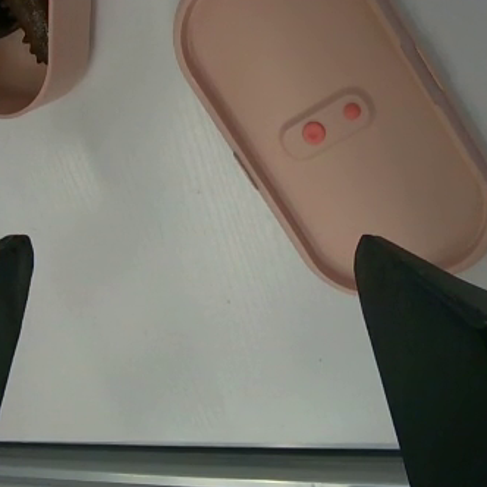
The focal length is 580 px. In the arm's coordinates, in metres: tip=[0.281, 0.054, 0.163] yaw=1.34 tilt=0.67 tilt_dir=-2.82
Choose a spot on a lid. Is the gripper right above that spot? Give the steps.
Lid: pixel (301, 62)
Spot straight below the gripper: (310, 125)
Offset right in the picture ≈ -0.007 m
Offset up in the picture ≈ 0.030 m
Picture right, in the arm's axes = (cos(yaw), sin(yaw)) = (cos(1.34), sin(1.34)) = (0.229, 0.973)
Picture up, in the arm's axes = (-sin(yaw), cos(yaw)) = (-0.973, 0.229)
Move = offset right · picture right + offset up · picture up = -0.007 · (0.229, 0.973) + 0.030 · (-0.973, 0.229) = (-0.031, 0.000) m
Target = tip + move = (0.281, 0.054) + (-0.031, 0.000) = (0.250, 0.054) m
Length of the move = √((-0.031)² + 0.000²) = 0.031 m
Lined up (within 0.02 m)? 0.031 ≥ 0.02, so no
